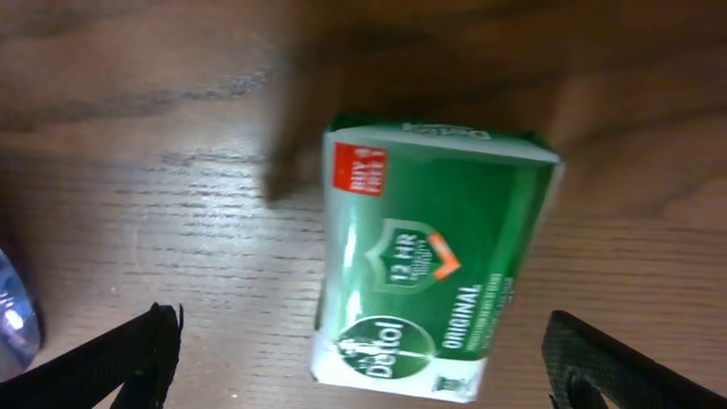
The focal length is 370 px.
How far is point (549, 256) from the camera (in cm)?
12.3
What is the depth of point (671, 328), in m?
0.134
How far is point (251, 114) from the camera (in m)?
0.107
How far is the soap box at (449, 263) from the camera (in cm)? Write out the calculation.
True size ~ 4.9 cm
Edge pixels: (327, 245), (517, 273)
Apparent size = sqrt((517 - 327)**2 + (273 - 245)**2) = 192 px
Depth = focal length * true size / apparent size = 370 * 4.9 / 192 = 9.4 cm
